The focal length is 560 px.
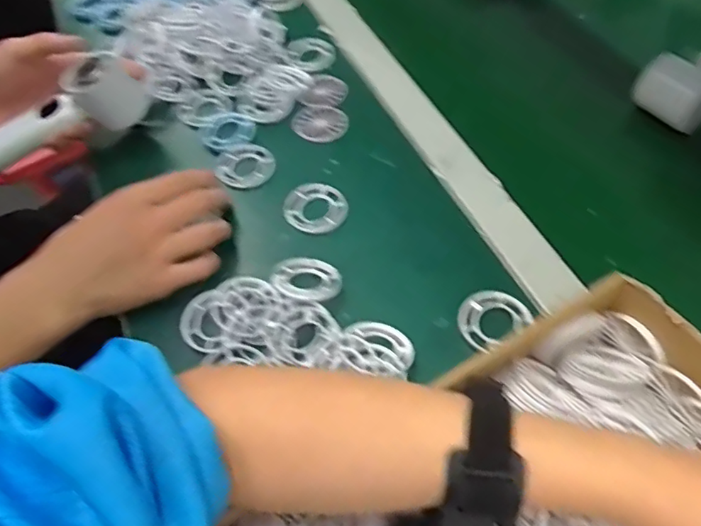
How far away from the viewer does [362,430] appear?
0.276 m

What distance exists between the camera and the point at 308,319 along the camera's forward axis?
42.4 cm

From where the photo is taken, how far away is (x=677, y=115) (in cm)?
50.8

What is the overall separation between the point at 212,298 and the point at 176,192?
9.2cm

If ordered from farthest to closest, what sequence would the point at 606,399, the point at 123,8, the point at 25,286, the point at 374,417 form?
the point at 123,8, the point at 25,286, the point at 606,399, the point at 374,417

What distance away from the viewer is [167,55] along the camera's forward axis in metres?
0.611

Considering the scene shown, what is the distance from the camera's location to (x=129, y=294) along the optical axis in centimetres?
43.5

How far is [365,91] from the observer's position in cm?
60.0

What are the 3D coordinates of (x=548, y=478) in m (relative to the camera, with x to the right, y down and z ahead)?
(0.087, 0.094, 0.250)

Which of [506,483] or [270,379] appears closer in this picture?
[506,483]

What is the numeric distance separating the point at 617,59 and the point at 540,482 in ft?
2.307

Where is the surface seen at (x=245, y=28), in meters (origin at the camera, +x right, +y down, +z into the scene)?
(-0.114, -0.255, 0.607)

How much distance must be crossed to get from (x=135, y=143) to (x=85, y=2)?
284 millimetres

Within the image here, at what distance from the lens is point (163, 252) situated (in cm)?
44.2

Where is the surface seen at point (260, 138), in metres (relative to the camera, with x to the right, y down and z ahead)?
(-0.091, -0.127, 0.569)

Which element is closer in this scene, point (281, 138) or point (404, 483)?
point (404, 483)

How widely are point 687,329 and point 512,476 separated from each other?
0.525 ft

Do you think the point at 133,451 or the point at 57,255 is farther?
the point at 57,255

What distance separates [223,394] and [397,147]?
1.119 ft

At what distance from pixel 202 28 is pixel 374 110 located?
23.1 centimetres

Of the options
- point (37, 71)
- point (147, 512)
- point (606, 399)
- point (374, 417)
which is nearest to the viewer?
point (147, 512)

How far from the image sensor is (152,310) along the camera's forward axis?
17.64 inches

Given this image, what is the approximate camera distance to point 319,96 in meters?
0.594
